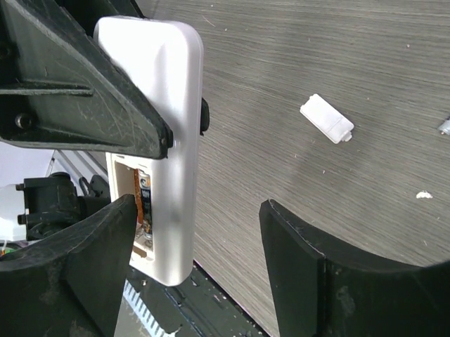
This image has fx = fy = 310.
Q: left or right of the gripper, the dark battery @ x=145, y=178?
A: left
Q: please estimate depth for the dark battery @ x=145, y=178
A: 133mm
